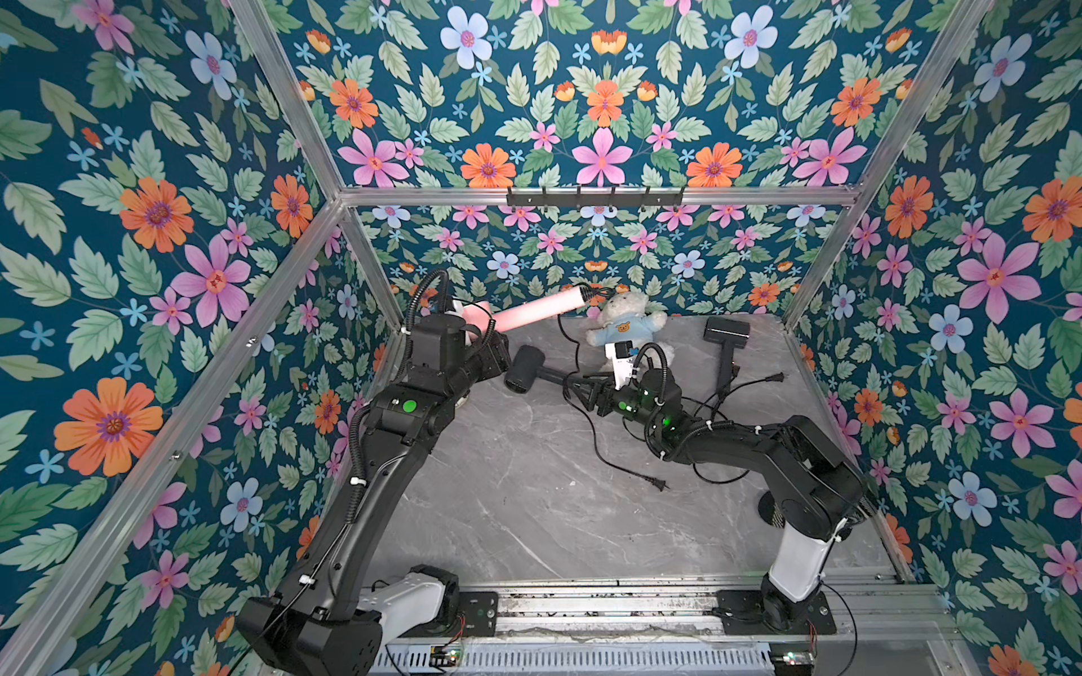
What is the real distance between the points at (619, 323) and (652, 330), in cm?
9.2
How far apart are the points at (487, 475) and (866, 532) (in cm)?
80.1
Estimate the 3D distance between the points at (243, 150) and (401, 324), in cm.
59.9
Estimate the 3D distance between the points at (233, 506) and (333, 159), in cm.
71.4
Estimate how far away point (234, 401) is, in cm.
70.4
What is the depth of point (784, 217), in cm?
101.3
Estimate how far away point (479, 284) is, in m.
1.168
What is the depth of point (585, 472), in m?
0.928
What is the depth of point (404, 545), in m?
0.838
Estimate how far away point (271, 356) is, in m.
0.779
